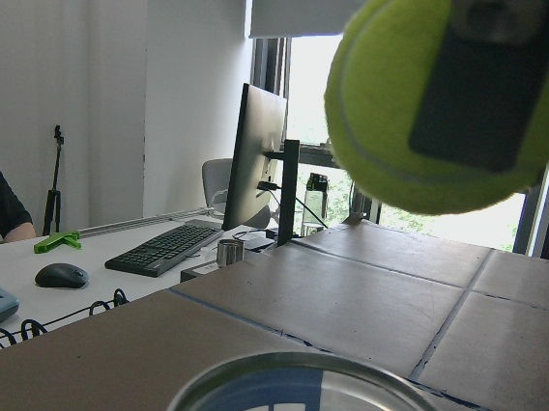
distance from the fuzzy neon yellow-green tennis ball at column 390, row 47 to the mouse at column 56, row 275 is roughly 98 centimetres
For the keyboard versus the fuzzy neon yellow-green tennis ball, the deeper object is the keyboard.
